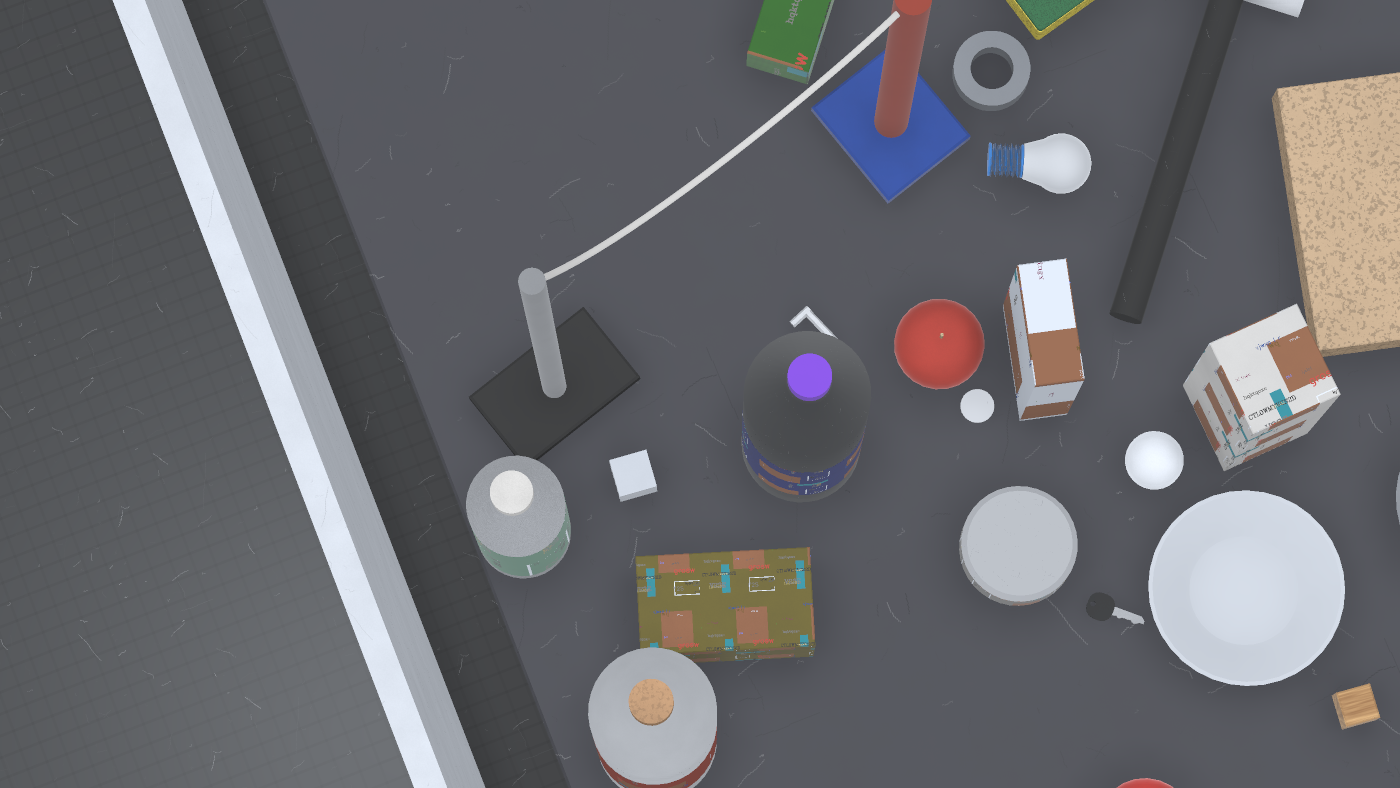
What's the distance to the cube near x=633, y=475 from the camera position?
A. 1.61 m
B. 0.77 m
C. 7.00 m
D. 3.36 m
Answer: D.
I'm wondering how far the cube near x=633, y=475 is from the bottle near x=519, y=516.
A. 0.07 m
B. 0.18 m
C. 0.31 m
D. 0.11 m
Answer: B.
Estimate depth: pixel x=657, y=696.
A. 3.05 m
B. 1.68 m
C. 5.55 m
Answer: A.
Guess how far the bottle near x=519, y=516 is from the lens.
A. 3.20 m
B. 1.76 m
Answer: A.
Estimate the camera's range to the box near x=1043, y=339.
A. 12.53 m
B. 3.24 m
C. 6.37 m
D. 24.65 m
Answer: B.
